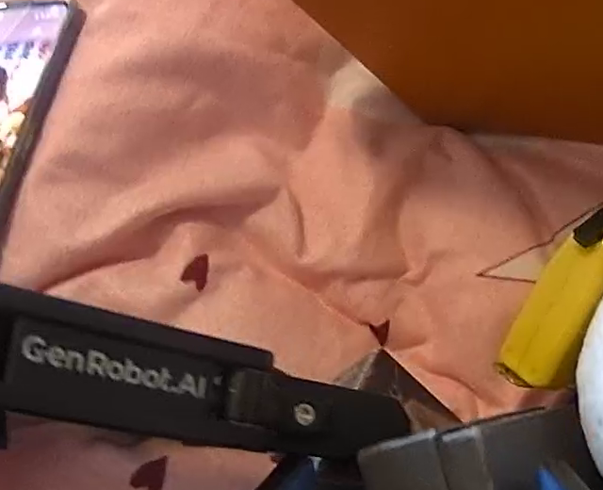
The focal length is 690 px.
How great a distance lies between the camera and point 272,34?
0.825 ft

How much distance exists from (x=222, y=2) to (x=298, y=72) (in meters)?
0.04

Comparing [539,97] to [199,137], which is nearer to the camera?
[539,97]

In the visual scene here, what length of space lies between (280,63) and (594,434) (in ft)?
0.56

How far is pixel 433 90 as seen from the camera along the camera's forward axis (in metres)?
0.24

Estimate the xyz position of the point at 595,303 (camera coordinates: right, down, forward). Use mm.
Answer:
(74, 14, 168)

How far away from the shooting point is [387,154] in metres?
0.25

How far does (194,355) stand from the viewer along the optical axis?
120 mm

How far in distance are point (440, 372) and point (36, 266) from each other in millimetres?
138

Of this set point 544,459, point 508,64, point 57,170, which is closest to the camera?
point 544,459

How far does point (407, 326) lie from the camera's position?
0.772ft

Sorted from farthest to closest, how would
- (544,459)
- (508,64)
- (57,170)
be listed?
(57,170), (508,64), (544,459)

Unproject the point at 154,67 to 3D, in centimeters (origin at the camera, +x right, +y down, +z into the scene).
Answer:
(-5.2, -6.1, 23.6)

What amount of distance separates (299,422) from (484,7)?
0.393 feet

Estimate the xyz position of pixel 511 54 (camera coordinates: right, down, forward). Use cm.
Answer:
(6.0, -5.7, 19.7)

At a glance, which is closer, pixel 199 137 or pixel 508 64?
pixel 508 64

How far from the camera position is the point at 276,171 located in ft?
0.80

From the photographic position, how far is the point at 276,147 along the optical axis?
25.5cm

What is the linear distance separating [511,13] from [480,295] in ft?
0.30

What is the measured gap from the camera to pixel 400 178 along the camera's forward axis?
0.24 meters

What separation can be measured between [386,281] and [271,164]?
0.188 feet

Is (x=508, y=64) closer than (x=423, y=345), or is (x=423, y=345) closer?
(x=508, y=64)

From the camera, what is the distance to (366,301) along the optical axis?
233 millimetres
